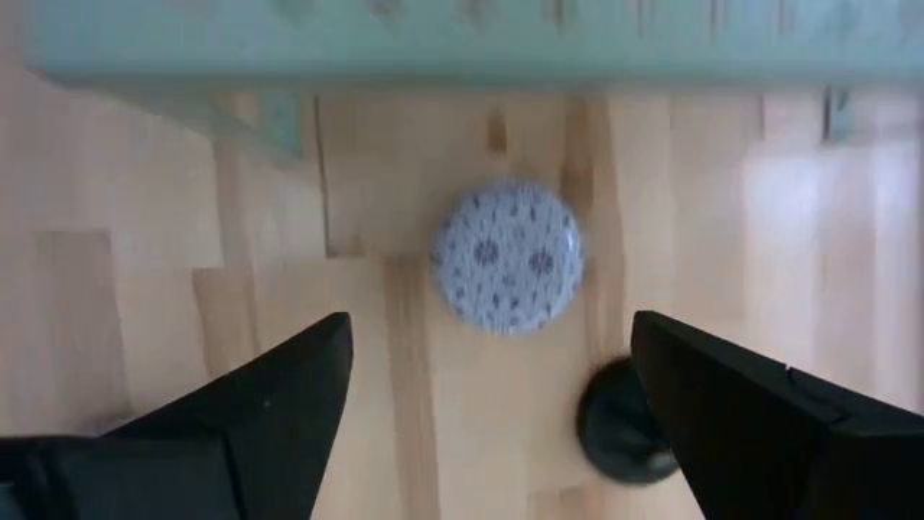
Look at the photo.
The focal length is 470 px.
### Tell me the width of the small round lilac-patterned cup in the real world.
60 mm

